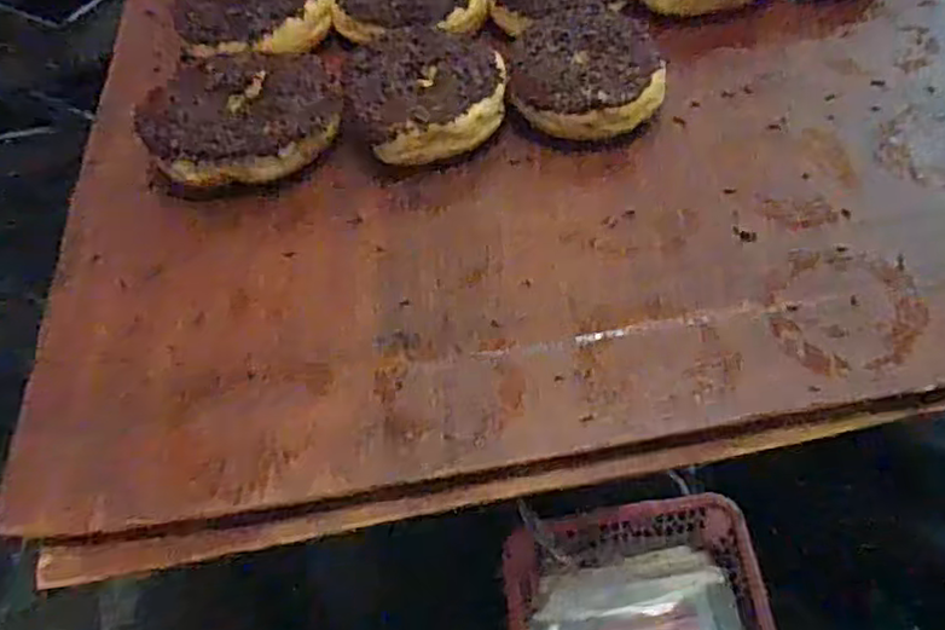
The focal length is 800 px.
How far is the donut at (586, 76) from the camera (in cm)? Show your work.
Endpoints: (507, 74), (666, 74)
Physical size ≈ 9.1 cm
Apparent size = 666 - 507 = 159 px
Distance = focal length × physical size / apparent size = 800 × 9.1 / 159 = 45.8 cm
